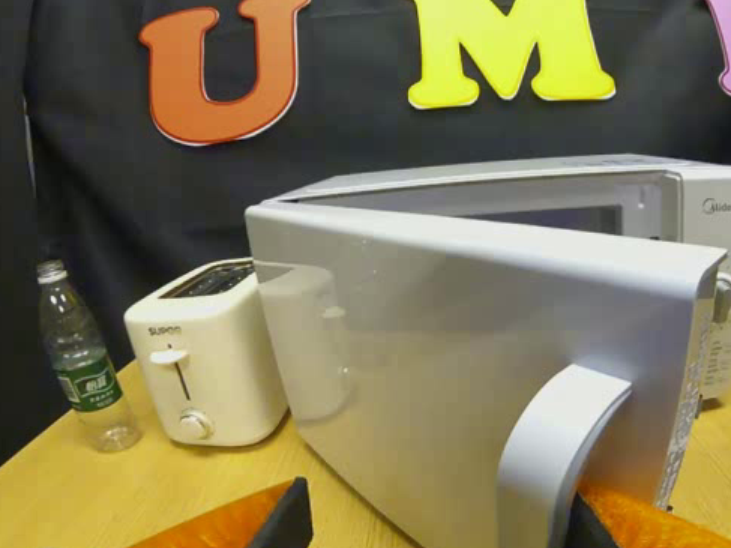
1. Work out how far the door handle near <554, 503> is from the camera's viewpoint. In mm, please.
The door handle near <554, 503> lies at roughly 106 millimeters from the camera.
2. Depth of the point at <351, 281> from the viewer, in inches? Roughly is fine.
In this image, the depth of the point at <351, 281> is roughly 9 inches.
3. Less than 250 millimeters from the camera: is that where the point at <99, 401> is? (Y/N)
N
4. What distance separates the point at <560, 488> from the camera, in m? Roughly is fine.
The z-distance from the camera to the point at <560, 488> is 0.10 meters.
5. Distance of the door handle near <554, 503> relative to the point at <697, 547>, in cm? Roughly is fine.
Measured point to point, the point at <697, 547> and the door handle near <554, 503> are 4 centimeters apart.
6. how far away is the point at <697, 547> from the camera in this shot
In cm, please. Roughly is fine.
Relative to the camera, the point at <697, 547> sits at a depth of 8 centimeters.
